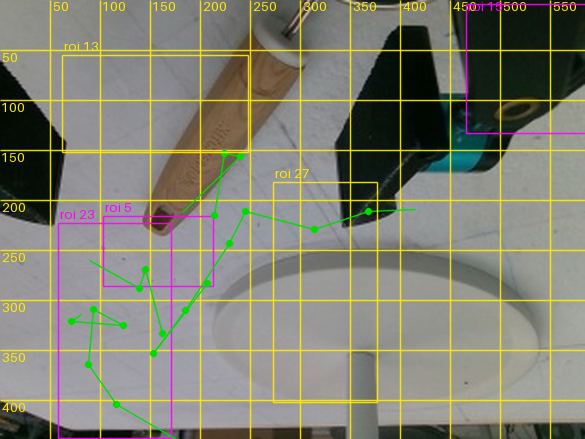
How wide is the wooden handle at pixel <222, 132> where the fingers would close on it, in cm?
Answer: 2.2 centimetres
